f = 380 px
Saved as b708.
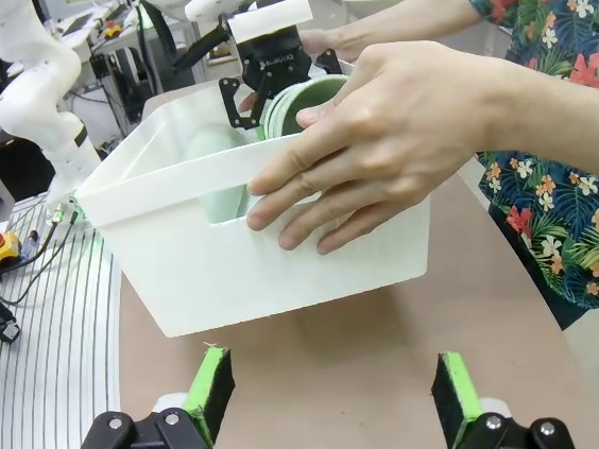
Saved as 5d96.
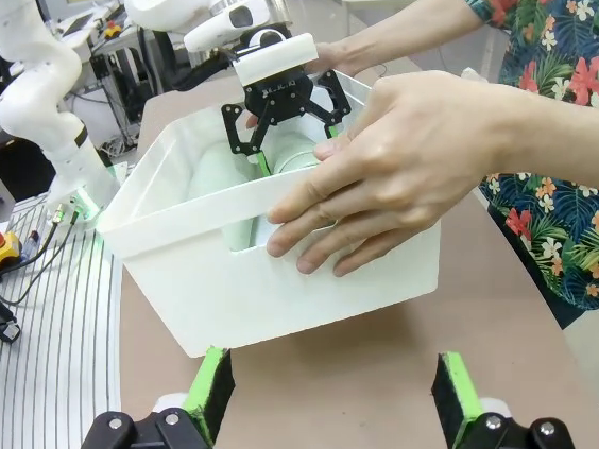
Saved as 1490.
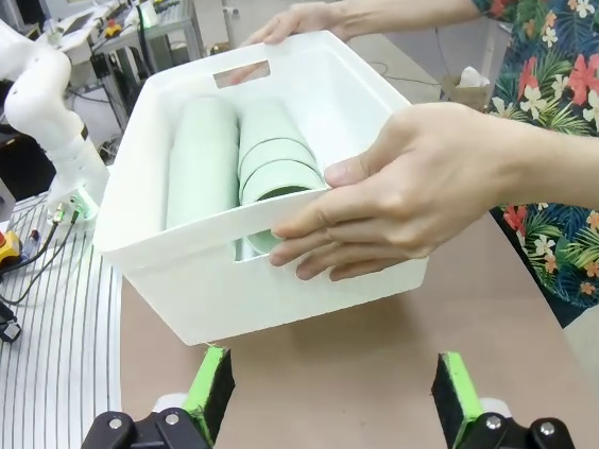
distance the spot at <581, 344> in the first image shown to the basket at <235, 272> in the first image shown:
1644 millimeters
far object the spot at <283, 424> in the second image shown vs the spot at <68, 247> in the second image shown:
The spot at <68, 247> in the second image shown
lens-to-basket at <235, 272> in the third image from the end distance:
312 millimeters
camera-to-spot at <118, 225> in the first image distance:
273 millimeters
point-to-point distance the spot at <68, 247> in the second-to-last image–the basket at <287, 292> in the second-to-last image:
737 millimeters
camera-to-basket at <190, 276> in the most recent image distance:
286 millimeters
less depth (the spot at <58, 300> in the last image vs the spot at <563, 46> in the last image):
The spot at <563, 46> in the last image
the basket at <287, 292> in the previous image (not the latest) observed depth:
316 millimeters
